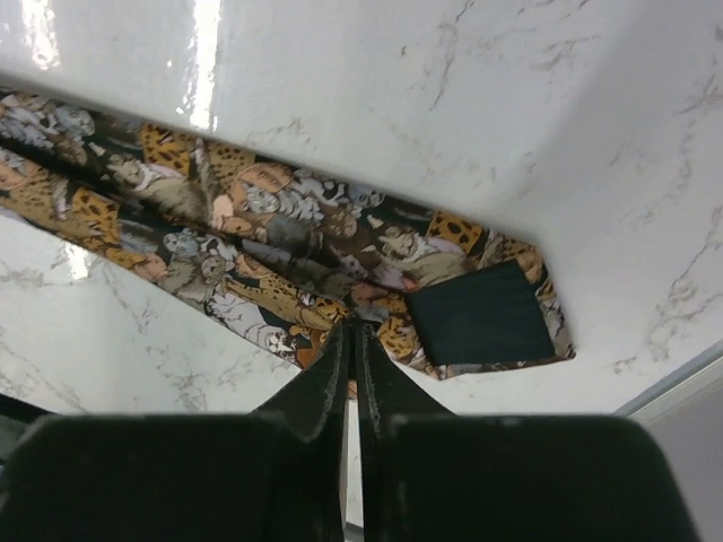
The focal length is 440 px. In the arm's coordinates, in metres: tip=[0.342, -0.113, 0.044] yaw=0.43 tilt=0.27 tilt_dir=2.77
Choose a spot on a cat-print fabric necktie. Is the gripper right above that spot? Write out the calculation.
Cat-print fabric necktie: at (277, 248)
Where the gripper would land: (367, 280)
Gap right in the picture ≈ -0.035 m
Gap up in the picture ≈ 0.010 m
Picture right, in the arm's axes = (cos(yaw), sin(yaw)) = (cos(0.43), sin(0.43)) = (0.909, 0.417)
Picture up, in the arm's axes = (-sin(yaw), cos(yaw)) = (-0.417, 0.909)
Move = gap right × picture right + gap up × picture up = -0.035 × (0.909, 0.417) + 0.010 × (-0.417, 0.909) = (-0.036, -0.006) m
Target = tip + move = (0.342, -0.113) + (-0.036, -0.006) = (0.306, -0.119) m
Distance to move = √((-0.036)² + (-0.006)²) = 0.036 m
Lined up (within 0.02 m)? 0.036 ≥ 0.02, so no
